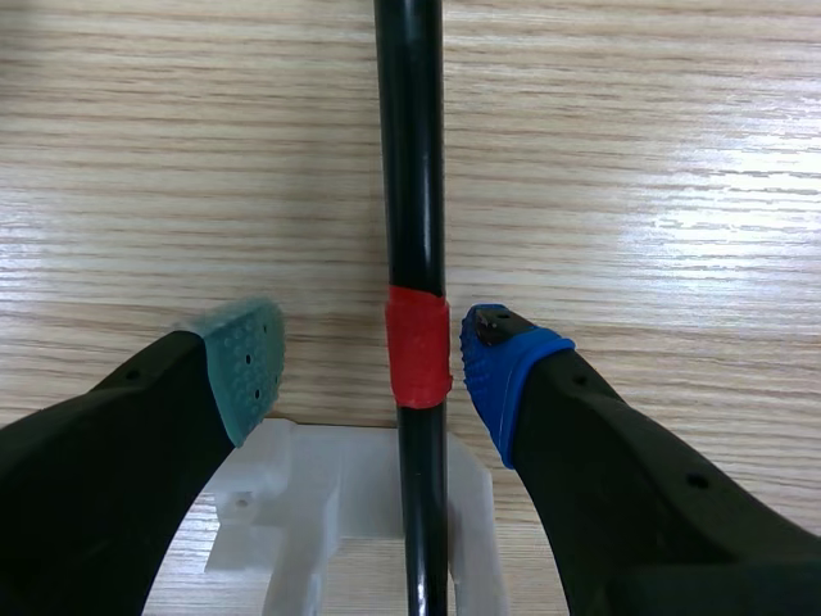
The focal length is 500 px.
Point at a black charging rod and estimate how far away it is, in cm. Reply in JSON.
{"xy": [411, 166], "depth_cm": 7.7}
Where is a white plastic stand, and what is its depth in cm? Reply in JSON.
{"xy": [341, 512], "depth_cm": 14.4}
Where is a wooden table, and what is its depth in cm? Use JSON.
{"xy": [668, 143], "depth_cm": 11.9}
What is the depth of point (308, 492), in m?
0.14
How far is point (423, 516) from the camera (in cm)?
12.9
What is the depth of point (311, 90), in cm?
11.2
